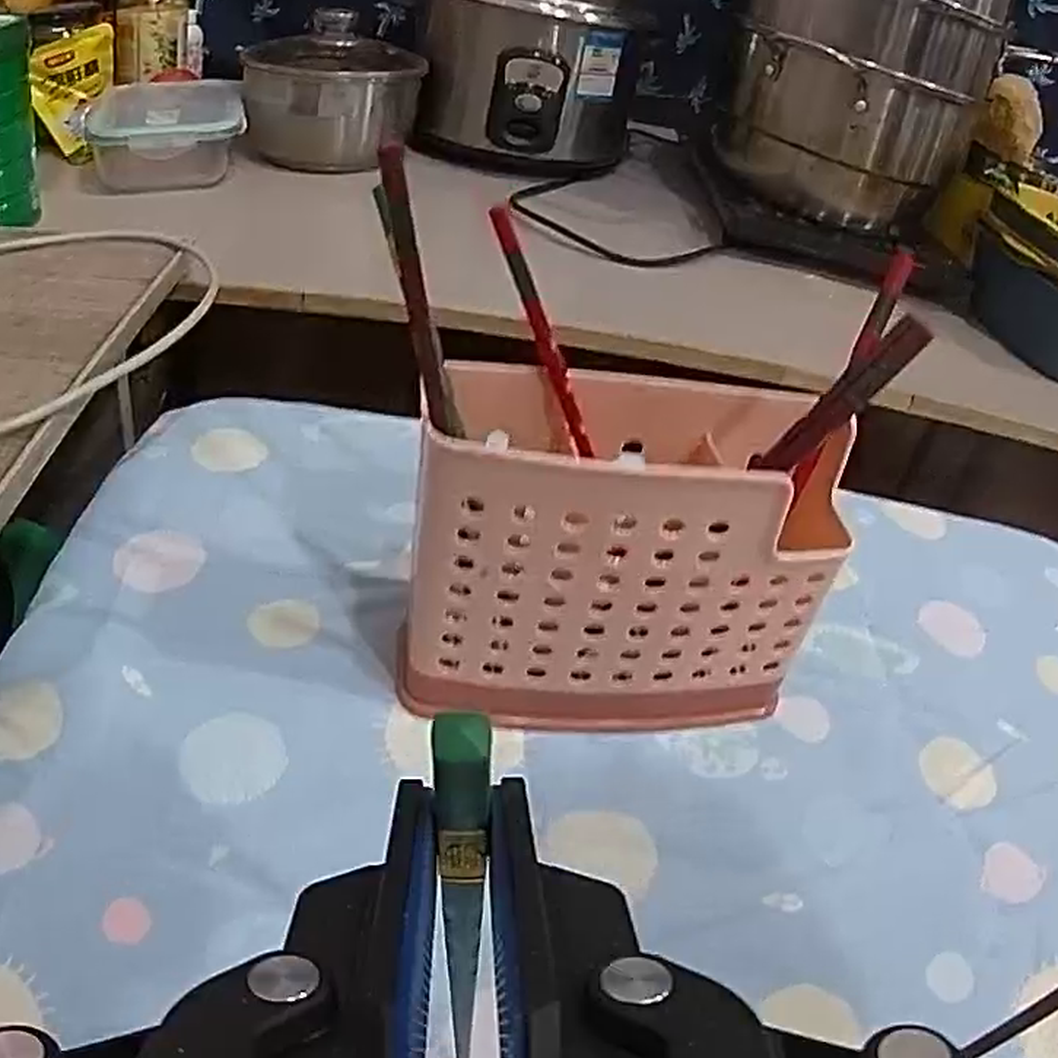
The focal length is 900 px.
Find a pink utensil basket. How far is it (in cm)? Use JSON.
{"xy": [575, 594], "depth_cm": 35.4}
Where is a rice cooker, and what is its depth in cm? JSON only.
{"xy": [534, 22], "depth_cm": 74.1}
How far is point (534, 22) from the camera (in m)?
0.74
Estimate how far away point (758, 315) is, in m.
0.70
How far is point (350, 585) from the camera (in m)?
0.46
